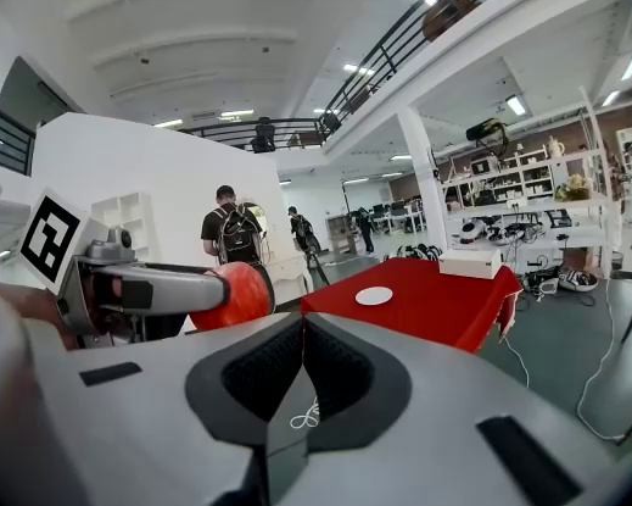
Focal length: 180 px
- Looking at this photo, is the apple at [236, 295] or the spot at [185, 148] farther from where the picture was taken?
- The spot at [185, 148] is the farther one.
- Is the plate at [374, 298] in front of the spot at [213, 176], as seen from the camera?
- Yep
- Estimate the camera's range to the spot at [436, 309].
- Depth: 0.57 m.
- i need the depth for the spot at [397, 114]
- Estimated at 2.12 m.
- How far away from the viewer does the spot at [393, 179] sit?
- I'd say 6.42 m.
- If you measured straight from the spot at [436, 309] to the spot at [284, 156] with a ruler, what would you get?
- roughly 4.15 m
